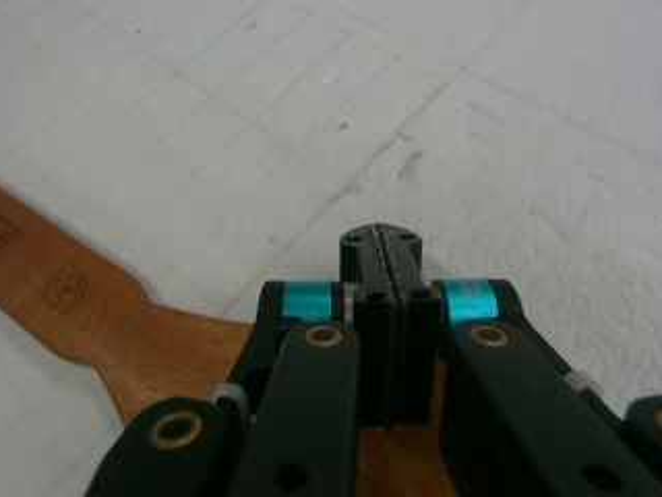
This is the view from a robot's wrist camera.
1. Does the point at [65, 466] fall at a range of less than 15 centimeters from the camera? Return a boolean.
True
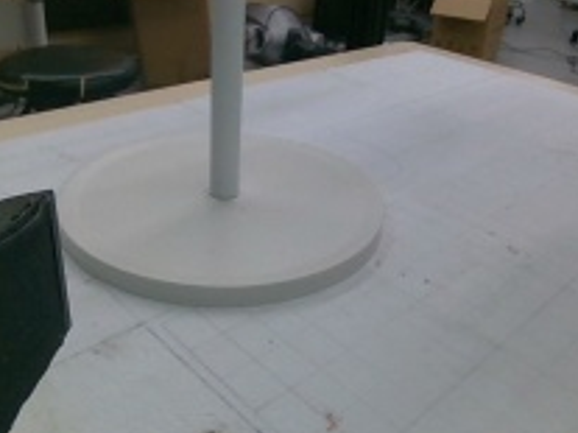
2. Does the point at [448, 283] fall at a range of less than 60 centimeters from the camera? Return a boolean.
True
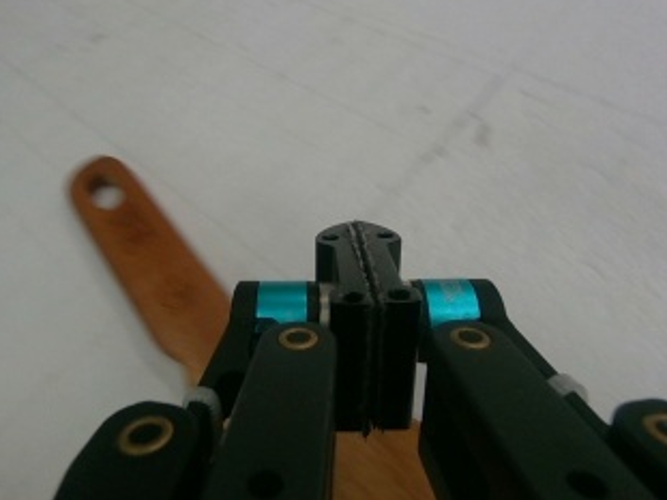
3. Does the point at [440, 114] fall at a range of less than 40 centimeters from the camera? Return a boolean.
True
